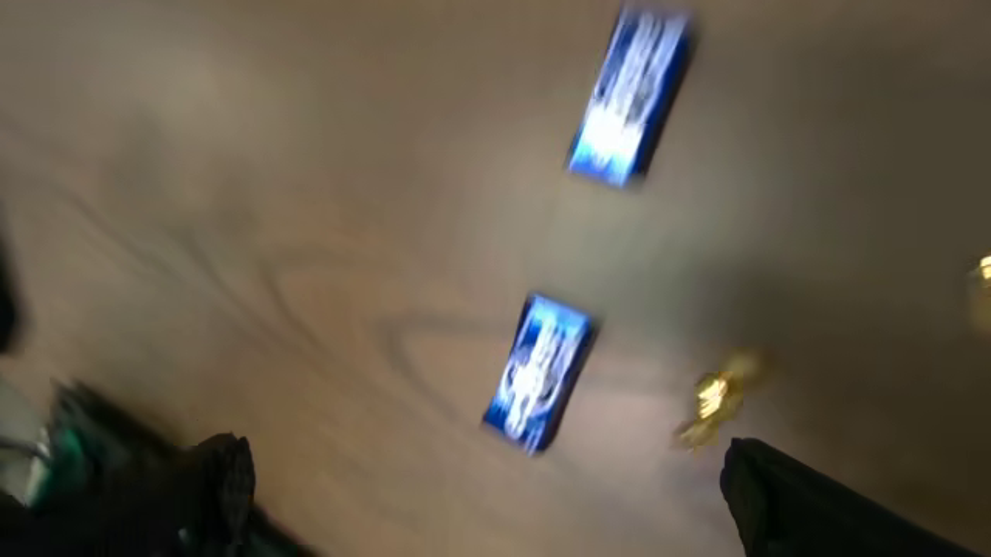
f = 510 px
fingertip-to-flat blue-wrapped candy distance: 16.6 centimetres
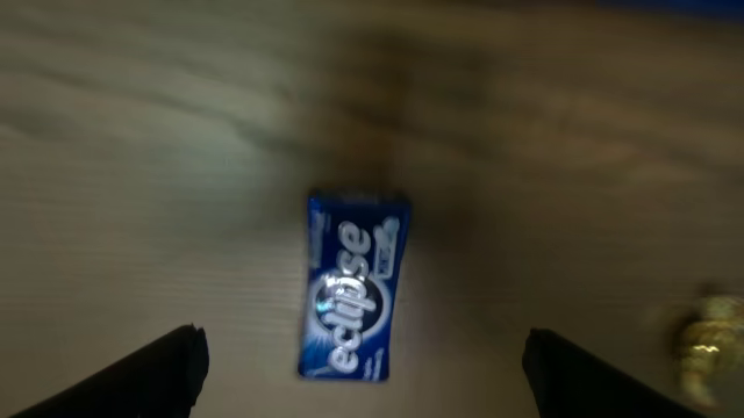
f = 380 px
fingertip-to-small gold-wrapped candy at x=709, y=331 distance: 17.8 centimetres
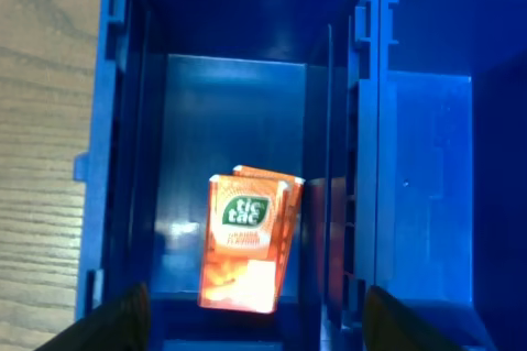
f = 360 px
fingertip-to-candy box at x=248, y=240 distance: 5.7 centimetres
